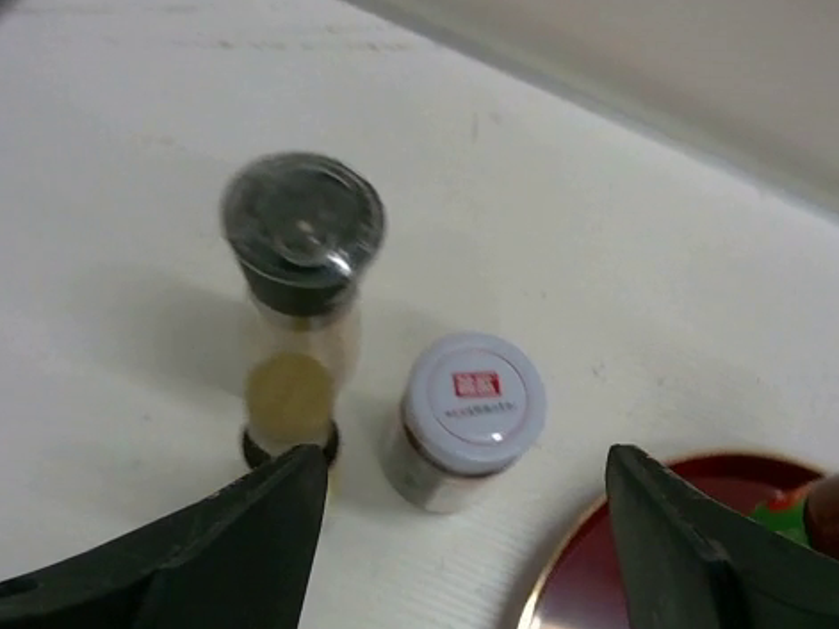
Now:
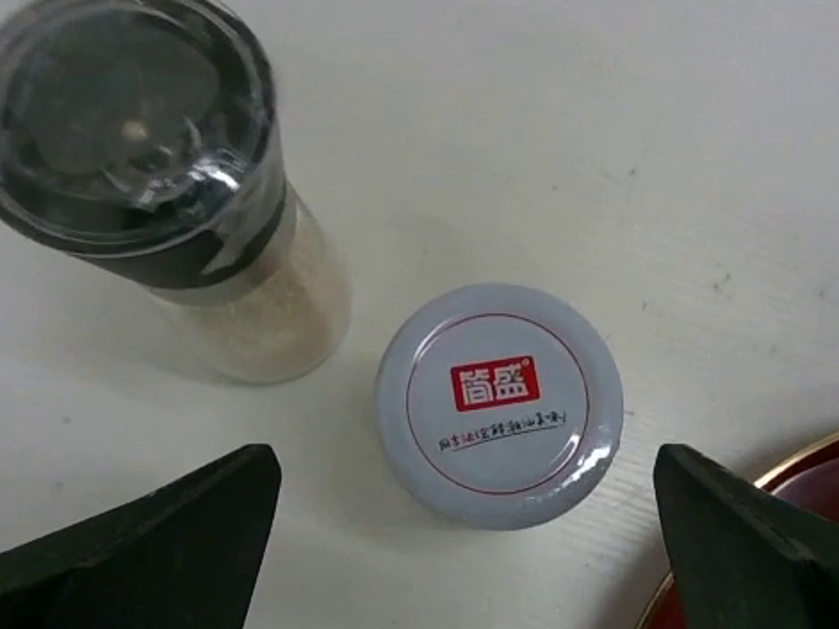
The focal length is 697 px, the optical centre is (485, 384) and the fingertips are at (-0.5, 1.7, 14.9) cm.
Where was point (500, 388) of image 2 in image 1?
[479, 387]
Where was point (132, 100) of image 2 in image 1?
[311, 212]
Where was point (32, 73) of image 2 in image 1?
[267, 191]
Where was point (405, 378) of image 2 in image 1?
[426, 376]
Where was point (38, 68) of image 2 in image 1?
[270, 189]
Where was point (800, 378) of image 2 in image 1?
[645, 431]
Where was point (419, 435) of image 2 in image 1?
[434, 407]
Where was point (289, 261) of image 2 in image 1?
[345, 320]
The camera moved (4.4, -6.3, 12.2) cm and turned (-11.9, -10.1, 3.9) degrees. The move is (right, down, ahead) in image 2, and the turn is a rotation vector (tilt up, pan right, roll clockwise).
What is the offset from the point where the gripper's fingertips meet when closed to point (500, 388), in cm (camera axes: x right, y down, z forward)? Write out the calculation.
Same point in image 1: (479, 387)
Lens distortion: small
With the camera's turn undone = (479, 387) rotated by (11.9, 10.1, -3.9) degrees = (600, 235)
Parallax in y = 235 − 388 = -153 px
Pixels from centre = 235 − 384 = -149 px
Depth = (focal length × move down − pixels from centre × move ahead) ÷ parallax = (697 × (-6.3) − (-149) × 12.2) ÷ (-153) = (-4391.1 − (-1817.8)) ÷ (-153) = -2573.3 ÷ (-153) = 16.8 cm
Right of the camera = (x − centre x) × depth ÷ focal length = (500 − 485) × 16.8 ÷ 697 = 0.4 cm
Down from the camera = (y − centre y) × depth ÷ focal length = (388 − 384) × 16.8 ÷ 697 = 0.1 cm
From the fingertips = (right, down, depth) − fingertips = (0.4, 0.1, 16.8) − (-0.5, 1.7, 14.9) = (0.9, -1.6, 1.9) cm
Between the fingers? no
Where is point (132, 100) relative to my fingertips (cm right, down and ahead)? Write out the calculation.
Same point in image 1: (311, 212)
Lens distortion: small
With the camera's turn undone = (311, 212) rotated by (11.9, 10.1, -3.9) degrees = (413, 65)
Parallax in x = 413 − 132 = 281 px
Pixels from centre = 413 − 485 = -72 px
Depth = (focal length × move right − pixels from centre × move ahead) ÷ parallax = (697 × 4.4 − (-72) × 12.2) ÷ 281 = (3066.8 − (-878.4)) ÷ 281 = 3945.2 ÷ 281 = 14.0 cm
Right of the camera = (x − centre x) × depth ÷ focal length = (132 − 485) × 14.0 ÷ 697 = -7.1 cm
Down from the camera = (y − centre y) × depth ÷ focal length = (100 − 384) × 14.0 ÷ 697 = -5.7 cm
From the fingertips = (right, down, depth) − fingertips = (-7.1, -5.7, 14.0) − (-0.5, 1.7, 14.9) = (-6.6, -7.4, -0.9) cm
Between the fingers? no
